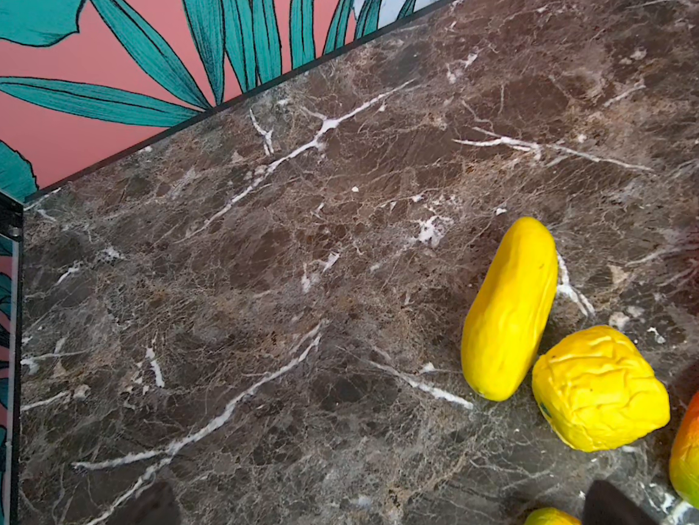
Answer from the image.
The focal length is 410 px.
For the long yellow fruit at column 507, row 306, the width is 4.9 centimeters.
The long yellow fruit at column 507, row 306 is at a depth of 27.0 centimeters.
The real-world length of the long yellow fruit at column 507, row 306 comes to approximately 11.9 centimeters.
